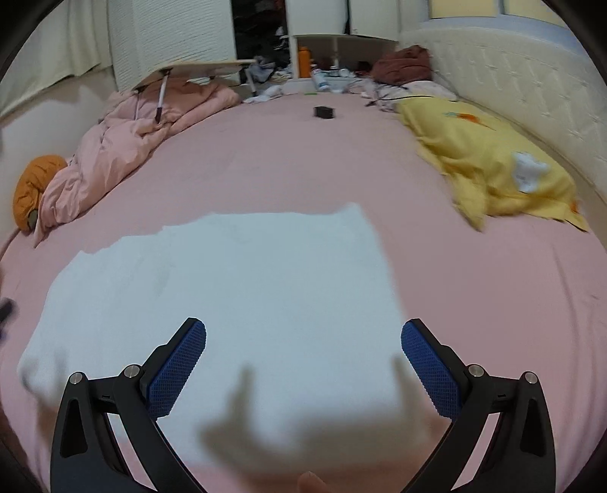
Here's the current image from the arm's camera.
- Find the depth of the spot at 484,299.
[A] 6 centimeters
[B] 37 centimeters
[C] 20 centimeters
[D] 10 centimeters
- C
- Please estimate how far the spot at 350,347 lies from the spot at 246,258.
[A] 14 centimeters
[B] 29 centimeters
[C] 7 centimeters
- A
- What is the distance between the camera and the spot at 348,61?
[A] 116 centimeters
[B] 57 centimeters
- A
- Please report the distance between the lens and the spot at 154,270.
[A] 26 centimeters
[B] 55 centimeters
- A
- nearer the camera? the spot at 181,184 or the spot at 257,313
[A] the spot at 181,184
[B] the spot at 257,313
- B
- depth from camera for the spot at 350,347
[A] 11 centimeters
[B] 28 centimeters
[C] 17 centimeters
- C
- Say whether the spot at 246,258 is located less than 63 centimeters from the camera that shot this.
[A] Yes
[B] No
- A
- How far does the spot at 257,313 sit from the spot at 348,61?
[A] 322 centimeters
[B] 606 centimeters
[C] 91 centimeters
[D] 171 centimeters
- D
